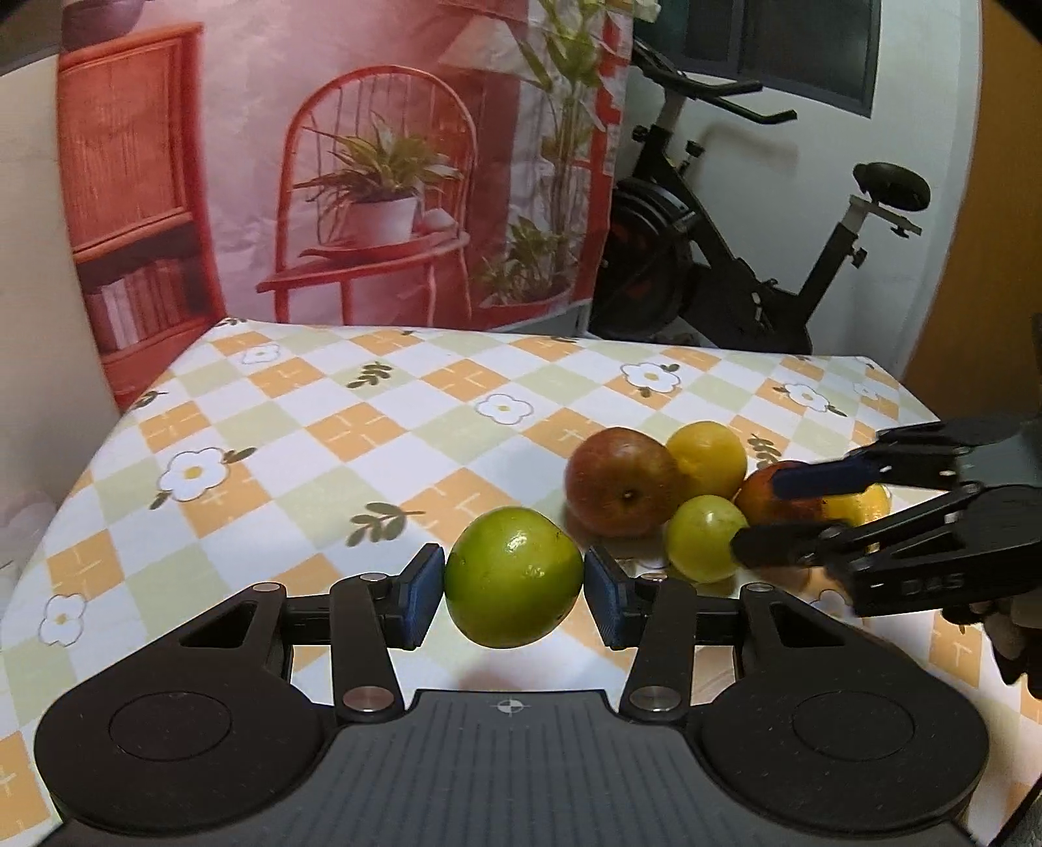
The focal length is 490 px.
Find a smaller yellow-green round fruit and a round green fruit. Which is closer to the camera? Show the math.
Smaller yellow-green round fruit: pixel (707, 545), depth ≈ 23.5 cm
Round green fruit: pixel (513, 577), depth ≈ 13.7 cm
Depths: 13.7 < 23.5
Closer to the camera: round green fruit
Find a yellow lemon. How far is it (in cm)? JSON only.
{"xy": [860, 505], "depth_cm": 24.2}
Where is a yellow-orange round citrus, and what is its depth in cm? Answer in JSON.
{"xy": [707, 460], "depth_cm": 27.3}
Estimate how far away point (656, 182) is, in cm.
119.9
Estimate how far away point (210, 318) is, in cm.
62.3
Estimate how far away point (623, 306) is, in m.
1.43
